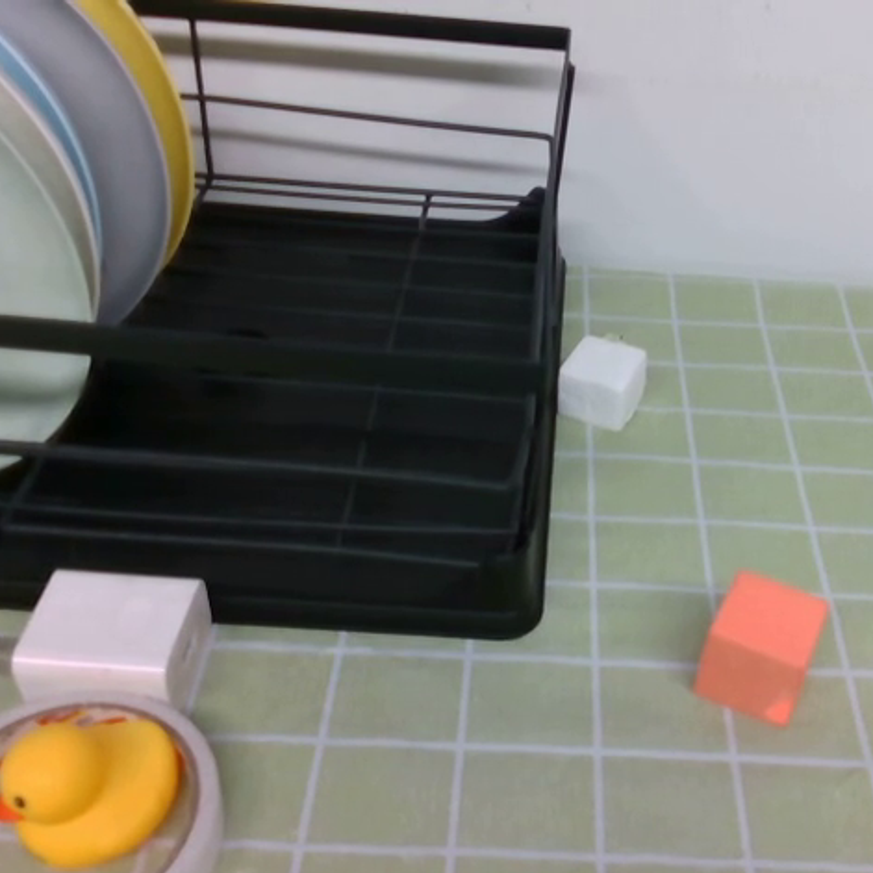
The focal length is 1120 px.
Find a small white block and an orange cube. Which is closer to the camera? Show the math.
Small white block: pixel (603, 380), depth ≈ 54.9 cm
Orange cube: pixel (762, 645), depth ≈ 41.6 cm
Compare the depths: 41.6 < 54.9
Answer: orange cube
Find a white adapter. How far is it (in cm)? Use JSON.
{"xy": [113, 636], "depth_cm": 40.6}
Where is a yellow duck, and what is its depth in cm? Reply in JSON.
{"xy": [86, 788], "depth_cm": 35.4}
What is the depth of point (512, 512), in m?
0.447
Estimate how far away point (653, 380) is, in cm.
59.5
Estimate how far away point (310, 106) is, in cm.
63.8
